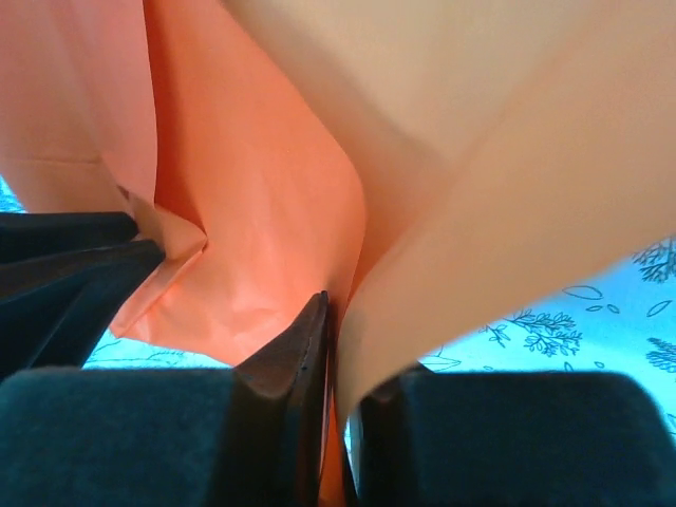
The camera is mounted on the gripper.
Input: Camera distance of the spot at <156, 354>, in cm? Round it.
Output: 23
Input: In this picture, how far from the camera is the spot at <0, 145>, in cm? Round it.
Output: 20
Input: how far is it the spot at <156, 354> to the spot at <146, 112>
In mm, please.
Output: 131
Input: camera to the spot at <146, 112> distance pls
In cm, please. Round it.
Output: 16
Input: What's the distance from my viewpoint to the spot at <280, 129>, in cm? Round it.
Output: 15
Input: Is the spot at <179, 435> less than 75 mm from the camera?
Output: yep
